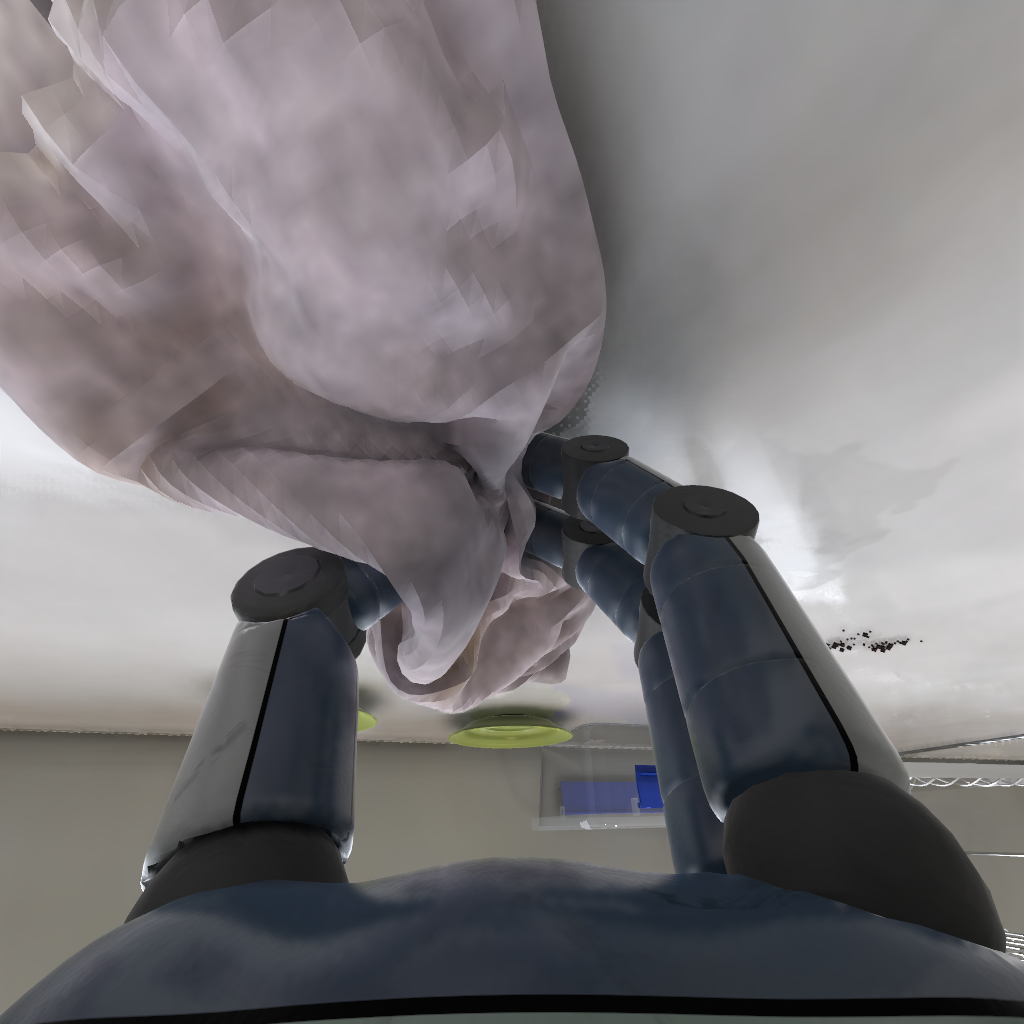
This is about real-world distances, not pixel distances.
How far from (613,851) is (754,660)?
2.198ft

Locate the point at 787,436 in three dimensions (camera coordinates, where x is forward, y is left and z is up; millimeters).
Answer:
(130, -84, 23)

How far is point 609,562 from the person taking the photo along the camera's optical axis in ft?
0.337

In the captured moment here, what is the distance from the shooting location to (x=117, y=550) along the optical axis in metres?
0.174

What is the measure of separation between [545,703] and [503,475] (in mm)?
358

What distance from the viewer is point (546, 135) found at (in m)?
0.064

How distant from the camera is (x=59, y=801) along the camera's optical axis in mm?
425

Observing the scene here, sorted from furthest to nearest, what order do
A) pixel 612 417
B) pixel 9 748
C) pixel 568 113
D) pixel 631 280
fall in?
pixel 9 748, pixel 612 417, pixel 631 280, pixel 568 113

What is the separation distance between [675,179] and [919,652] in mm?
377

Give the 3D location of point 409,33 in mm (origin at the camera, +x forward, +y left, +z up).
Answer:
(50, 12, 56)

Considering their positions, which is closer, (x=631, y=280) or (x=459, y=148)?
(x=459, y=148)

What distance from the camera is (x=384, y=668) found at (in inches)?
4.97

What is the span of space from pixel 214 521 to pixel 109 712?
0.395m

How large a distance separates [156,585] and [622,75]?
247 millimetres

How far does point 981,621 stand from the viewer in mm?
257

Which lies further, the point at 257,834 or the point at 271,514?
the point at 271,514

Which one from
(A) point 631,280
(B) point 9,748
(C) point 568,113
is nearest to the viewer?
(C) point 568,113

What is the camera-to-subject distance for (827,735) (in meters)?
0.040

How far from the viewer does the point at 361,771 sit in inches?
20.42

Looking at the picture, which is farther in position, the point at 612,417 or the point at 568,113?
the point at 612,417

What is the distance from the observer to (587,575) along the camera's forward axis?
107 mm

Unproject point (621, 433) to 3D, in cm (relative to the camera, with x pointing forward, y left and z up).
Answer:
(12.8, -3.3, 2.3)

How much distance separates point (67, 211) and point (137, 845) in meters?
0.602
